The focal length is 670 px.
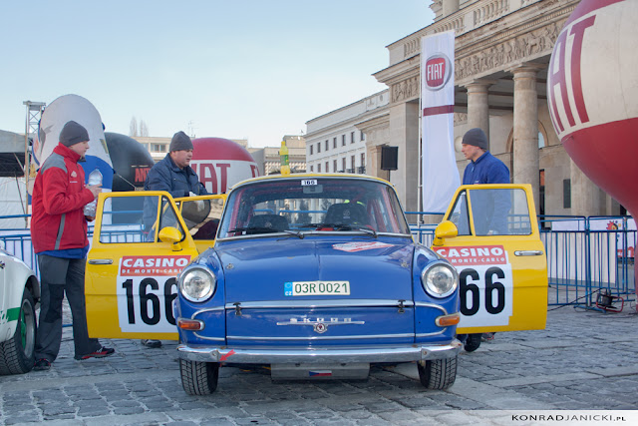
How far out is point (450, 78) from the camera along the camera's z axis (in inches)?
642

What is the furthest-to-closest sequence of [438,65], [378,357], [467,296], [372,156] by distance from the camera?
[372,156] → [438,65] → [467,296] → [378,357]

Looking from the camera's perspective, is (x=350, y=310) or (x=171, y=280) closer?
(x=350, y=310)

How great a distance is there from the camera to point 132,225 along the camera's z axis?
10875 millimetres

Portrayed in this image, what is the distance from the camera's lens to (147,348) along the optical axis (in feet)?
24.2

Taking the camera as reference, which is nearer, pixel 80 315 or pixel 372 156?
pixel 80 315

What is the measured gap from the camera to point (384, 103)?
189ft

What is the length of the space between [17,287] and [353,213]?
9.93 feet

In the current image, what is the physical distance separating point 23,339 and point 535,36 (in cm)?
2001

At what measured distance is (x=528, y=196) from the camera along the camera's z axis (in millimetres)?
6059

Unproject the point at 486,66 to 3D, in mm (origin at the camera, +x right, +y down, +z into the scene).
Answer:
(6193, -5403, 24703)

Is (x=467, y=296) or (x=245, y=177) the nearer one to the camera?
(x=467, y=296)

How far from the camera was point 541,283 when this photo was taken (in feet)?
18.2

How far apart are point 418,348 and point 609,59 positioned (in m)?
7.18

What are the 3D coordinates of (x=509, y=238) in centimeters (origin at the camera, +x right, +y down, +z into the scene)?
(165, 22, 579)

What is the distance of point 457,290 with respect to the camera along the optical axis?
4445mm

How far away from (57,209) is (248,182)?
1832 millimetres

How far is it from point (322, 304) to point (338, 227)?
1.27 m

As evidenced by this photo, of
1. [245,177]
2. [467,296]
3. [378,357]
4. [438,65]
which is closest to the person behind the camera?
[378,357]

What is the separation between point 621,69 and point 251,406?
7587mm

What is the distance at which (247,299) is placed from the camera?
4266mm

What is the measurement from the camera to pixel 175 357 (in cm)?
670

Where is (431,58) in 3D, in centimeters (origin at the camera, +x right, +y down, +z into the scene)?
(284, -391, 1694)
